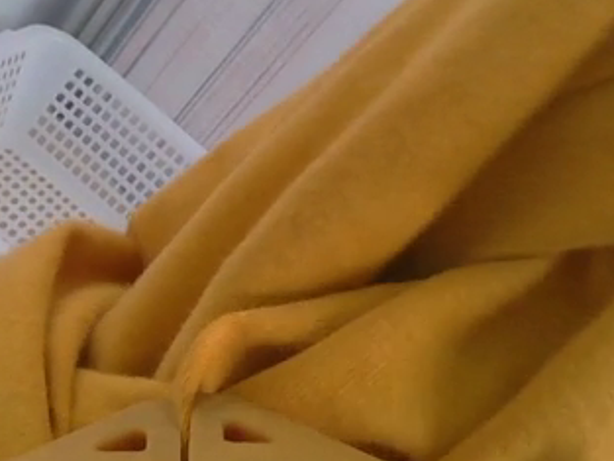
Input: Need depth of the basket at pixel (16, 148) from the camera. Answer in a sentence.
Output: From where the picture was taken, the basket at pixel (16, 148) is about 64.4 centimetres away.
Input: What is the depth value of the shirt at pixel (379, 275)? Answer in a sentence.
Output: The distance between the lens and the shirt at pixel (379, 275) is 10.2 centimetres.
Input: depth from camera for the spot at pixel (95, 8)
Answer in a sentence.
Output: From the lens, the spot at pixel (95, 8) is about 75.4 centimetres away.
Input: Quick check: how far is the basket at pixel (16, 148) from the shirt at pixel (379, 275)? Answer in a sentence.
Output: The 3D distance between the basket at pixel (16, 148) and the shirt at pixel (379, 275) comes to 60.8 centimetres.
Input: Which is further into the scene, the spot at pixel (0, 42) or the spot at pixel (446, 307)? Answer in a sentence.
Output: Between the spot at pixel (0, 42) and the spot at pixel (446, 307), the object deeper in the scene is the spot at pixel (0, 42).
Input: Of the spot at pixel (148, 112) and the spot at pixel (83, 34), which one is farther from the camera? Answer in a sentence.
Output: Looking at the spot at pixel (83, 34) and the spot at pixel (148, 112), the one further back is the spot at pixel (83, 34).
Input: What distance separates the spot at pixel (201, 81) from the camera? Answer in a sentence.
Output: The z-distance from the camera to the spot at pixel (201, 81) is 74.5 centimetres.
